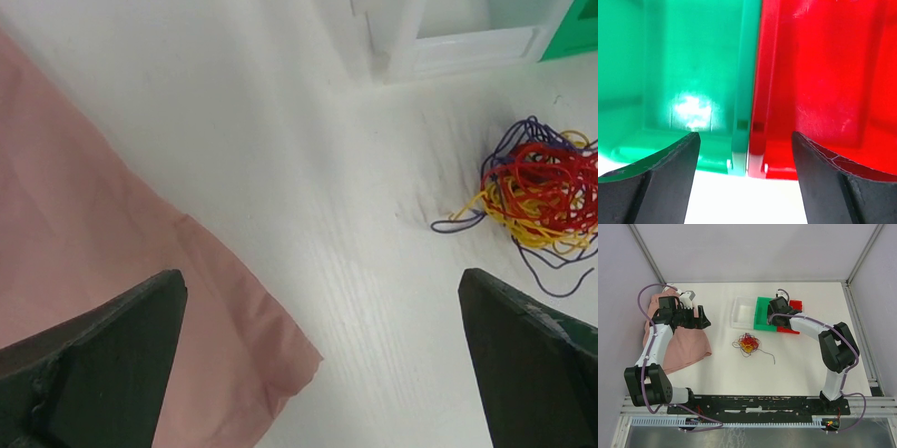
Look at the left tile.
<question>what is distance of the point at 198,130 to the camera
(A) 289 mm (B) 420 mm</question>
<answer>A</answer>
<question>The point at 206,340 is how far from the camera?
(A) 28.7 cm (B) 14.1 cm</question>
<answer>A</answer>
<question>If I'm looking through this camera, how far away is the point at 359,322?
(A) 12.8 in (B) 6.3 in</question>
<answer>A</answer>
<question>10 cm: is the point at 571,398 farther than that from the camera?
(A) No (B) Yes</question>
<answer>A</answer>
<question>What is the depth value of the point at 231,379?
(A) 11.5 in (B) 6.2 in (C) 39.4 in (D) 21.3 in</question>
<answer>A</answer>
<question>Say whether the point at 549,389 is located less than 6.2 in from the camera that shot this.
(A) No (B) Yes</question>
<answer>B</answer>
